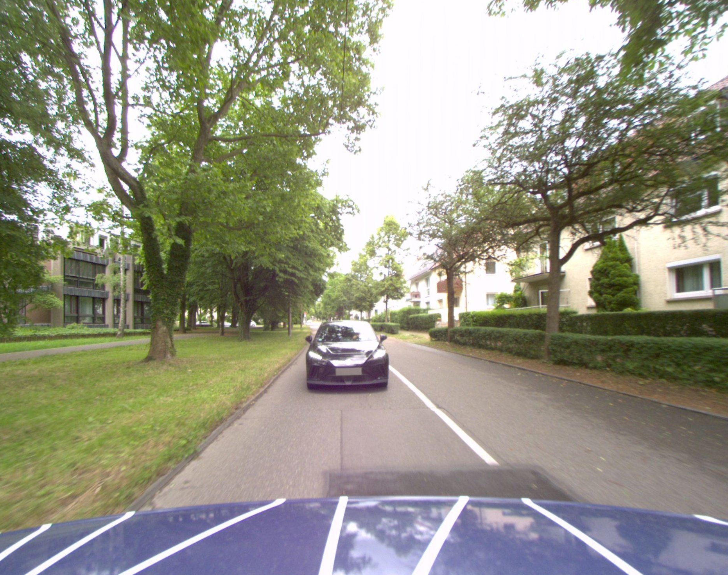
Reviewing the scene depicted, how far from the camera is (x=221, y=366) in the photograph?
11462 millimetres

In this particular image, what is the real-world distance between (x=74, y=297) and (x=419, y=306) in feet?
120

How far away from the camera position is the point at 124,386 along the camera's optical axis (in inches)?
318

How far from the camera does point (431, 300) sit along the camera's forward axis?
41351 millimetres

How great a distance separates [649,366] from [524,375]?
284cm

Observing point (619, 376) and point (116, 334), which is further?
point (116, 334)

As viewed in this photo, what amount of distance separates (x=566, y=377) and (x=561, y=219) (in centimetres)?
455

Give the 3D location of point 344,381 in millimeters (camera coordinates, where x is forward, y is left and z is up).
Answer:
(7000, 411, -1894)

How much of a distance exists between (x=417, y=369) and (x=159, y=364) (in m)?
8.31

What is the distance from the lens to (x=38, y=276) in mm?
8977

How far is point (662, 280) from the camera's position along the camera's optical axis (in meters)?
14.9

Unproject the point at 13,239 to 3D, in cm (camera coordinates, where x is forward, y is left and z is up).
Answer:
(739, 758, 102)

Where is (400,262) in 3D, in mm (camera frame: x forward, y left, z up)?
(36338, -3536, 2360)

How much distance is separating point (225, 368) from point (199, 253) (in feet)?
37.6

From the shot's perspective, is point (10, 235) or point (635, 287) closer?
point (10, 235)

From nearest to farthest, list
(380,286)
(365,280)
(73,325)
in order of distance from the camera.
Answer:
(73,325) → (380,286) → (365,280)

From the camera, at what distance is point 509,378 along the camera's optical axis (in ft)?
31.7

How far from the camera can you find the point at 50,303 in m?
24.8

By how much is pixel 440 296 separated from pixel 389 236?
864cm

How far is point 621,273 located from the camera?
1563 cm

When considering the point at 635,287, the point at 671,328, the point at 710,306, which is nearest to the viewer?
the point at 671,328

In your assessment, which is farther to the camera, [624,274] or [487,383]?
[624,274]

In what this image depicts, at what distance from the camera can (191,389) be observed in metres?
7.78
